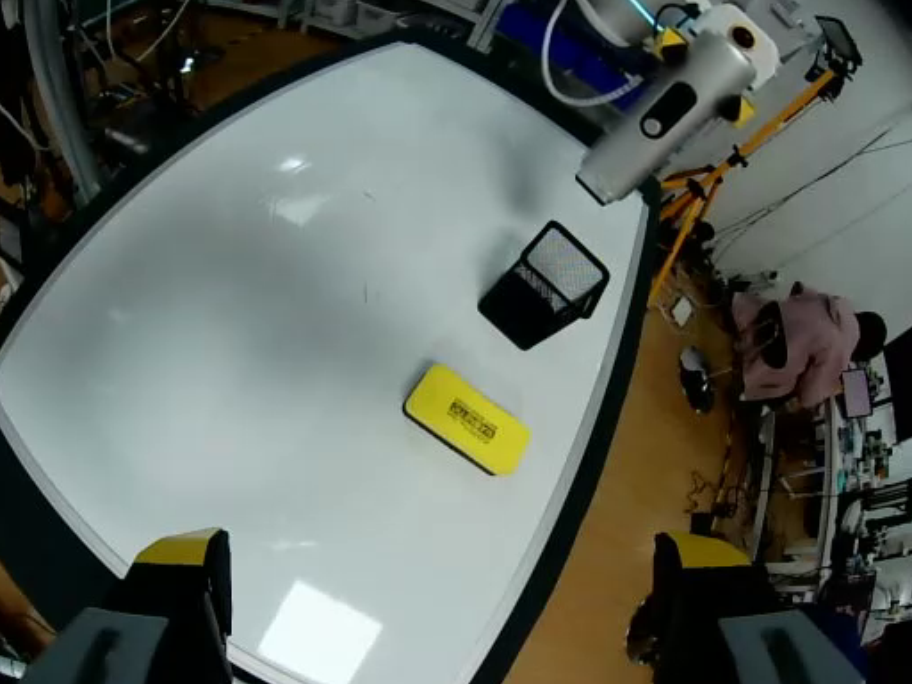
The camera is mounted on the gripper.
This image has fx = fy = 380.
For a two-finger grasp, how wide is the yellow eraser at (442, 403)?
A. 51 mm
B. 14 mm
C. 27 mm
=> A
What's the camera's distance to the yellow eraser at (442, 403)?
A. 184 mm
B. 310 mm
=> B
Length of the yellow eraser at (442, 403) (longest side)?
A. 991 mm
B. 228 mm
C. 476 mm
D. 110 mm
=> D
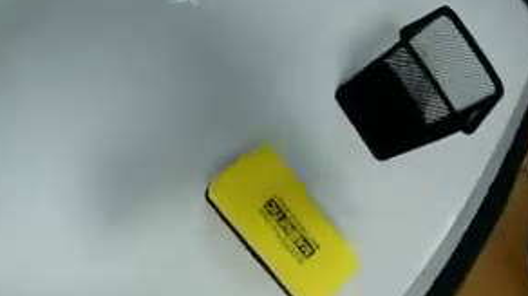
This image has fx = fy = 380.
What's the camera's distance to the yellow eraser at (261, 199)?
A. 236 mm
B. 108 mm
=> A
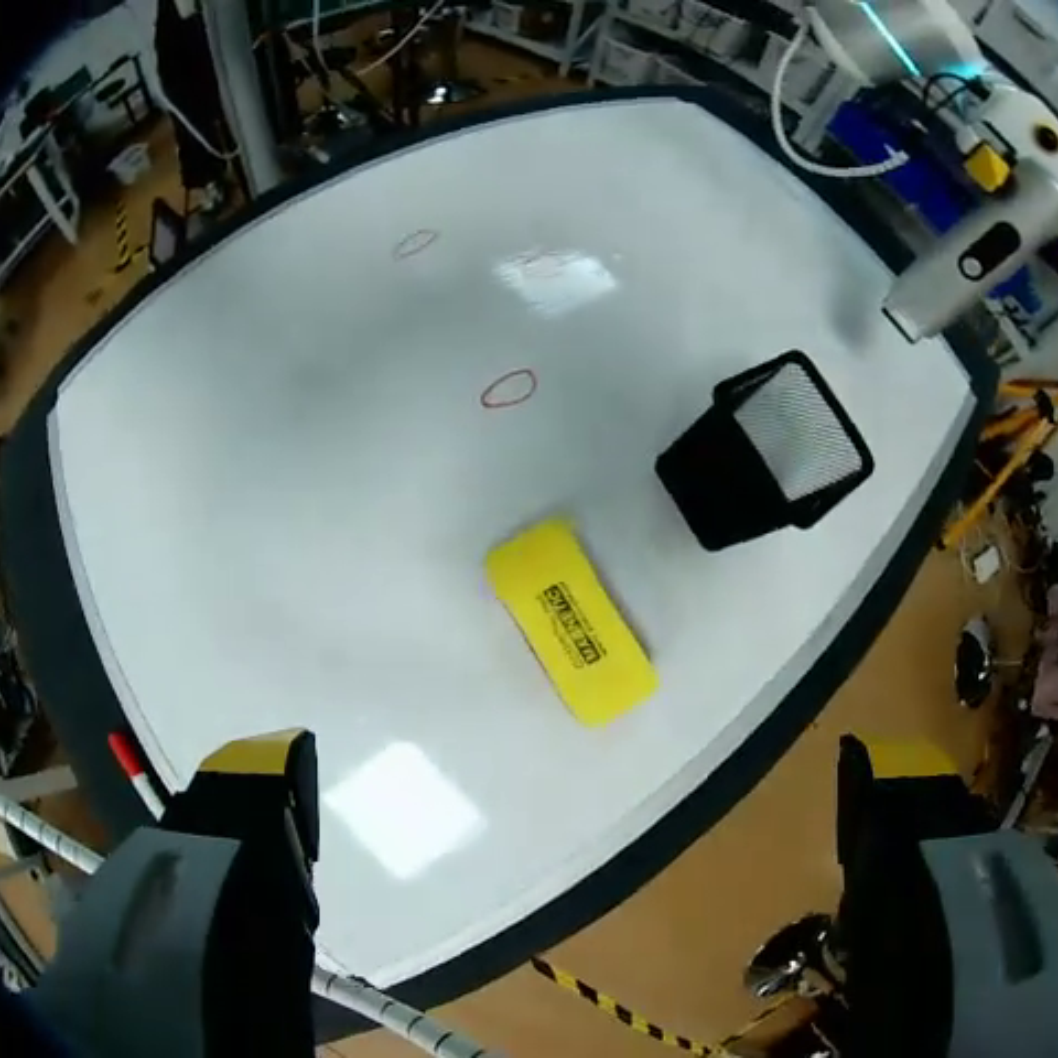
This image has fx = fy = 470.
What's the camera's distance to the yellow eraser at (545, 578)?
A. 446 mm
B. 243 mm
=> B
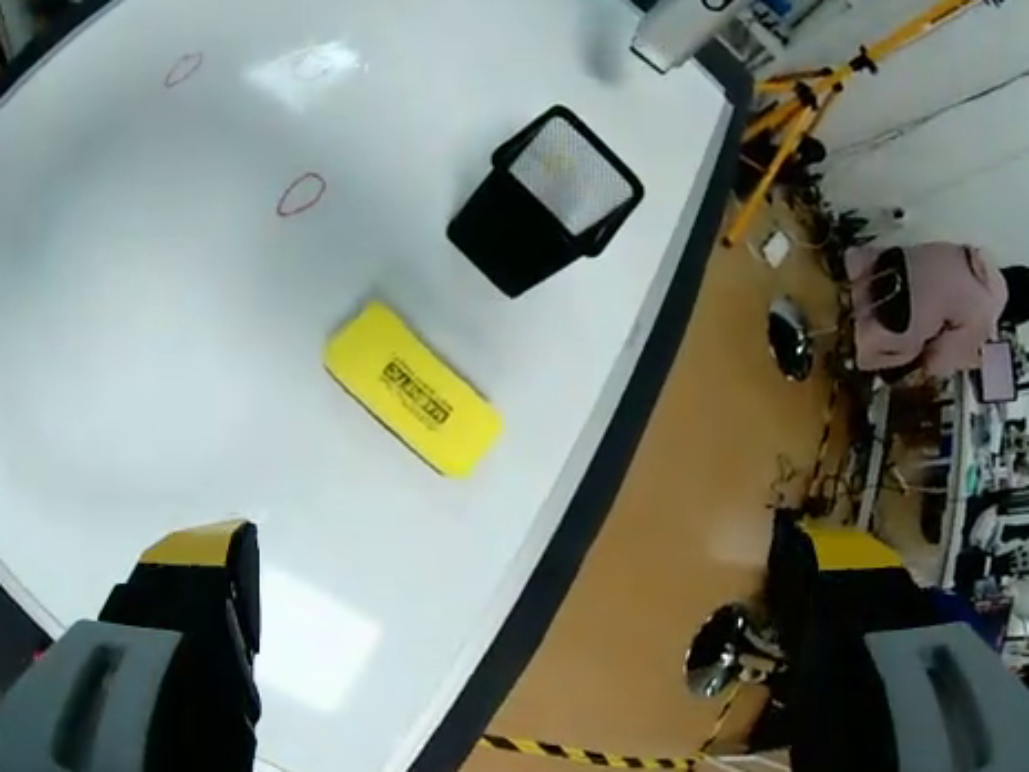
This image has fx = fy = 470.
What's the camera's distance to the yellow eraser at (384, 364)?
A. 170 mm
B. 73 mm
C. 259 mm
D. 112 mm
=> C
